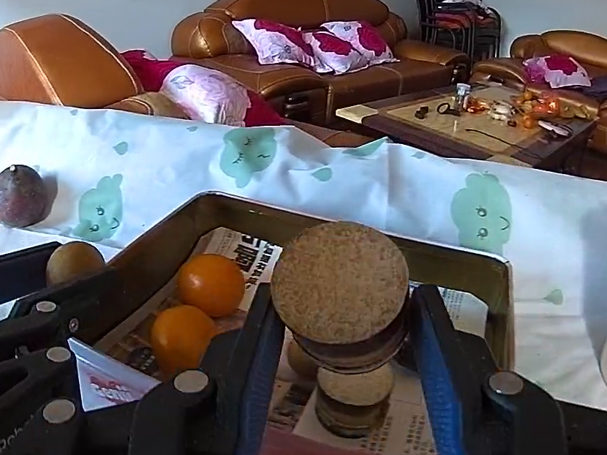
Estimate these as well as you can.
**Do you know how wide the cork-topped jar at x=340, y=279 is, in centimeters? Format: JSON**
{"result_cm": 3.2}

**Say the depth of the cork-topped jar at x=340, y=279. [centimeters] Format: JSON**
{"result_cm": 10.9}

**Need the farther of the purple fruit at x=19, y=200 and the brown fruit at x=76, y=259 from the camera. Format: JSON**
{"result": "purple fruit"}

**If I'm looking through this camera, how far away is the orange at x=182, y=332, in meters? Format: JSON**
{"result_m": 0.193}

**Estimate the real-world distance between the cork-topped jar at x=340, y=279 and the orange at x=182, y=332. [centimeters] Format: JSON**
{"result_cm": 12.2}

